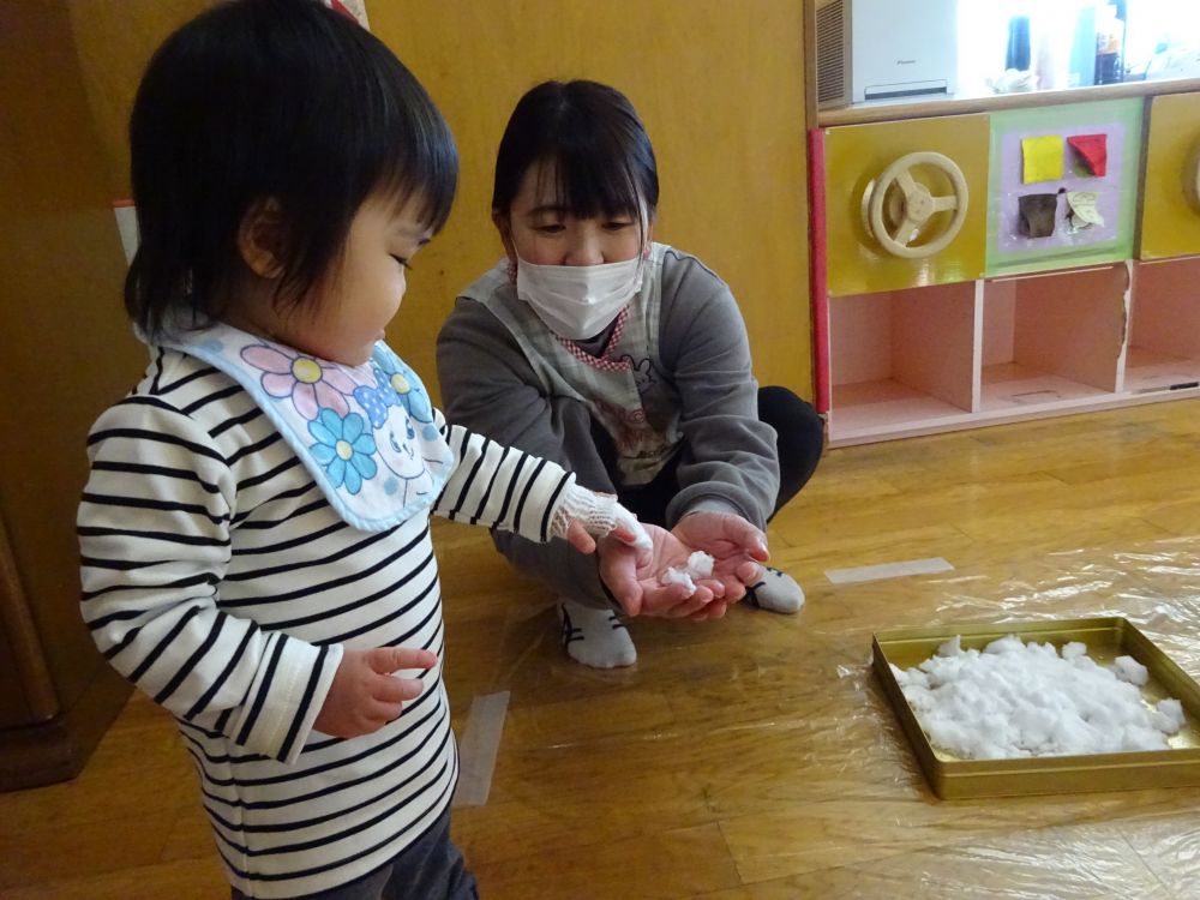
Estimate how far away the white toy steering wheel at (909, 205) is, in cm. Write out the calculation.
Endpoints: (860, 205), (968, 205)
Actual span ≈ 20.0 cm
Span in pixels = 968 - 860 = 108 px
Focal length ≈ 830 px
Distance from the camera = focal length * actual span / span in pixels = 830 * 20.0 / 108 = 153.7 cm
